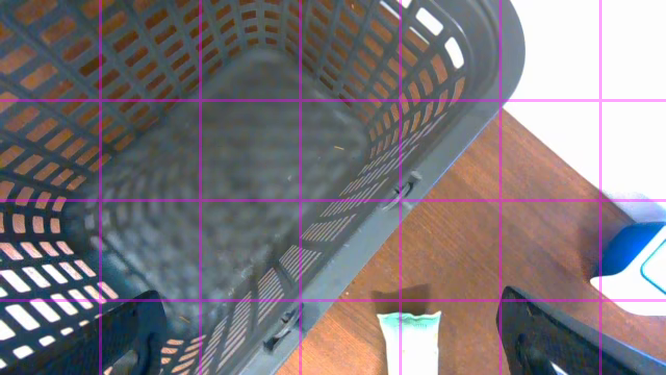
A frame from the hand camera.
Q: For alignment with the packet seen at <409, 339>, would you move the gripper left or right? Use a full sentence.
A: Relative to the end effector, the packet seen at <409, 339> falls on the right.
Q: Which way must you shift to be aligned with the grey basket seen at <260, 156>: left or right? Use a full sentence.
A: Relative to my fingers, the grey basket seen at <260, 156> is on my left.
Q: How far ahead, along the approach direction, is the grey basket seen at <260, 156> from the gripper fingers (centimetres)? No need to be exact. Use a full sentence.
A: The forward distance from the fingertips along the tool axis to the grey basket seen at <260, 156> is 36 centimeters.
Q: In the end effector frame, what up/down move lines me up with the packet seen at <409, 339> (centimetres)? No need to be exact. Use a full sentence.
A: For the arm to point straight at the packet seen at <409, 339>, its up/down shift in the gripper's own frame is 31 centimeters down.
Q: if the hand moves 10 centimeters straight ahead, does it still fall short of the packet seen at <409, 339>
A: yes
